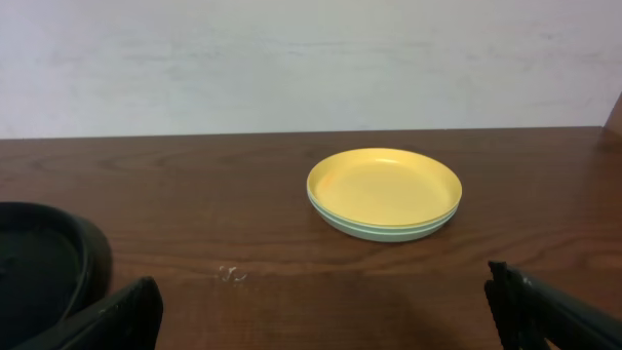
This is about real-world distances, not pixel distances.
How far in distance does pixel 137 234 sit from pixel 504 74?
61.6cm

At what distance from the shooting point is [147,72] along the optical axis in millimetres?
567

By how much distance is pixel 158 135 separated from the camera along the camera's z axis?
2.027 feet

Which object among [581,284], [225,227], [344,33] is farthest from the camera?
[344,33]

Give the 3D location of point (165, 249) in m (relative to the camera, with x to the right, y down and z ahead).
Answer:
(-0.155, 0.080, 0.356)

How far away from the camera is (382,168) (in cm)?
48.1

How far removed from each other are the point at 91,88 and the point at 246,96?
26.9 cm

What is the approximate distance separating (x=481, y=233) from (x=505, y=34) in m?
0.37

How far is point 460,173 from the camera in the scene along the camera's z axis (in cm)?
47.3

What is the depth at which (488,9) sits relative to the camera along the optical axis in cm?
52.0

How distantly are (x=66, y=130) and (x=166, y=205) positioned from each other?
1.159 ft

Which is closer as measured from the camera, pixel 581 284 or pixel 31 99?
pixel 581 284

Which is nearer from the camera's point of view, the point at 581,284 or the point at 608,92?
the point at 581,284

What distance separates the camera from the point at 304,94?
1.925ft

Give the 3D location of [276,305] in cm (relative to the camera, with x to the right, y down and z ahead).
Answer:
(-3.0, 11.4, 29.1)

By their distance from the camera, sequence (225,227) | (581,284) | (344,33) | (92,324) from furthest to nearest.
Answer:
(344,33), (225,227), (581,284), (92,324)

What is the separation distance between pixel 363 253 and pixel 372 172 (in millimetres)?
158

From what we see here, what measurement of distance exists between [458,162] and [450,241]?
19.2 cm

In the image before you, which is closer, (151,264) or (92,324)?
(92,324)

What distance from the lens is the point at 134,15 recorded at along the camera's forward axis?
524 millimetres

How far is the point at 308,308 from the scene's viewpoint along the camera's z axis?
28.7 cm

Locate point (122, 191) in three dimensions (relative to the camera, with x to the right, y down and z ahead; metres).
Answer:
(-0.259, 0.023, 0.460)

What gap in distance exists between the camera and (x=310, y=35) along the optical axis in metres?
0.54
